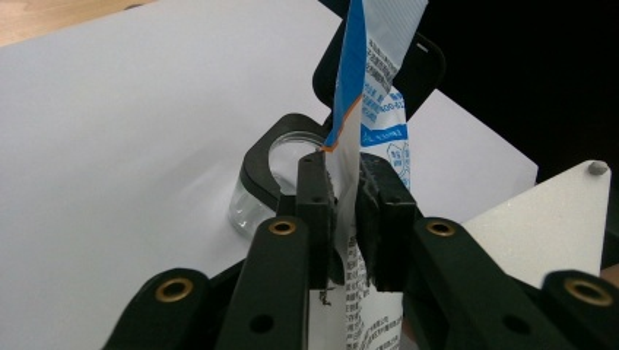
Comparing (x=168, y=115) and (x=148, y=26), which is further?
(x=148, y=26)

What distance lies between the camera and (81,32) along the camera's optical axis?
308mm

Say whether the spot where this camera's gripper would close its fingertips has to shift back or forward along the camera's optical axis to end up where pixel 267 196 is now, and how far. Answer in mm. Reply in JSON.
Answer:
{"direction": "forward", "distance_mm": 81}

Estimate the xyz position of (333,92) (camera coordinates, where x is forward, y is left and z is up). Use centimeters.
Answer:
(22.7, -1.7, 5.9)

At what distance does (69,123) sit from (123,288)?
14.5 centimetres

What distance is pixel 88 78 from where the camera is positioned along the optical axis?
28.4 centimetres

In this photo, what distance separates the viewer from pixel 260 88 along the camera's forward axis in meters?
0.350

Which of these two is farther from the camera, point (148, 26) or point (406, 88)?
point (148, 26)

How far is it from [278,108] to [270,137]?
13.9 cm

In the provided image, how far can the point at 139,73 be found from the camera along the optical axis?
30.6cm

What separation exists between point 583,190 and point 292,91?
0.962ft

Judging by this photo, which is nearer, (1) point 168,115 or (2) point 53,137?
(2) point 53,137

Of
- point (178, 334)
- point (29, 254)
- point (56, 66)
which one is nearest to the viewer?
point (178, 334)

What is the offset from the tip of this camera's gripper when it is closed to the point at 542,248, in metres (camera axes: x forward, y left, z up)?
(0.006, -0.077, -0.026)

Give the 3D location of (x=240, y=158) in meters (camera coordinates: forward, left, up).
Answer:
(0.293, 0.064, 0.016)

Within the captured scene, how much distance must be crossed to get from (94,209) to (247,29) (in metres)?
0.279

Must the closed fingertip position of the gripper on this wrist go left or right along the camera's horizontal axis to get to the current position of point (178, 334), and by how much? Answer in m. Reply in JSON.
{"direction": "left", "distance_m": 0.030}

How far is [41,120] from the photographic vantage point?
0.249m

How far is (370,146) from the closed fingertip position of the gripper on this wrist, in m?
0.021

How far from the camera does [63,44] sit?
11.57 inches

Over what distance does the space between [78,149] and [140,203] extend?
6.7 centimetres

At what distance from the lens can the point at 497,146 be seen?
17.77 inches

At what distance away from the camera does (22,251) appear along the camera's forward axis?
0.657 ft

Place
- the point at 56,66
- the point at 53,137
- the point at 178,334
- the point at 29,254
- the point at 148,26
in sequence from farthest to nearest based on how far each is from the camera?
the point at 148,26 > the point at 56,66 > the point at 53,137 > the point at 29,254 > the point at 178,334

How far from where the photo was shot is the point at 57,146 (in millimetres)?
242

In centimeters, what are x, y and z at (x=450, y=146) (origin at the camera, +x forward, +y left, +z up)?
(41.1, -18.3, 3.7)

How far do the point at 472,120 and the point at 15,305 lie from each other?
20.51 inches
